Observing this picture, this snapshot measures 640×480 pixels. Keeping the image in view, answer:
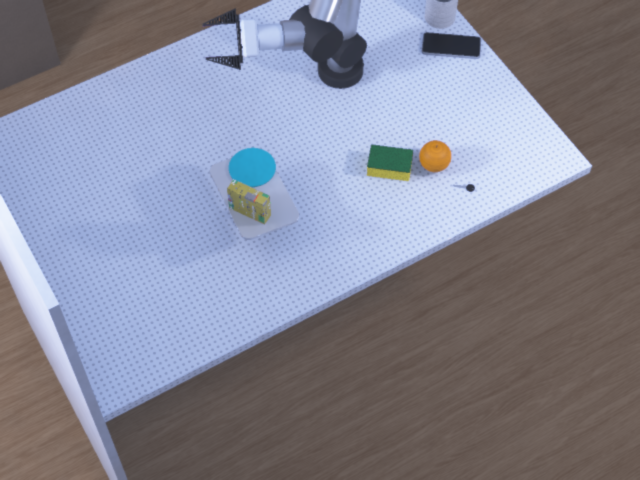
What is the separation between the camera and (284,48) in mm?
2483

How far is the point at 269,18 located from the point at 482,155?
2.137ft

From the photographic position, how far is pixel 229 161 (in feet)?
8.647

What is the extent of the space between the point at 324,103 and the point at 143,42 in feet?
4.585

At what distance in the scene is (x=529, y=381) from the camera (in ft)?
11.089

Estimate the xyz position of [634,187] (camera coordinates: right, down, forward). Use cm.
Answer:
(97.7, -16.3, 372.7)

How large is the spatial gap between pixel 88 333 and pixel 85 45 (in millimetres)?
1773

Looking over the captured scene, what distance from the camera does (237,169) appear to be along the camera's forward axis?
8.593 feet

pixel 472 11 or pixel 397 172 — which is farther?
pixel 472 11

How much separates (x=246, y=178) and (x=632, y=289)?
1453 mm

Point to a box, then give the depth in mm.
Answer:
(249,201), 2501 mm

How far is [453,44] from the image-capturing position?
2.918 m

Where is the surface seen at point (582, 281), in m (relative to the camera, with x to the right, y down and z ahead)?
(0.777, 0.123, 3.551)

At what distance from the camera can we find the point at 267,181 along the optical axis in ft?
8.540

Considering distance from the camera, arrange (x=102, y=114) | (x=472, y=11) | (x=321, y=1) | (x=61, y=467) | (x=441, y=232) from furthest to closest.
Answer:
(x=472, y=11) → (x=61, y=467) → (x=102, y=114) → (x=441, y=232) → (x=321, y=1)

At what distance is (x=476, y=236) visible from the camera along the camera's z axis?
363.5cm

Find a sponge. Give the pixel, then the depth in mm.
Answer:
(389, 162), 2694 mm

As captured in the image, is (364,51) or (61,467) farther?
(61,467)

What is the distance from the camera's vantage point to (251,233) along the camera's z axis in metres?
2.537
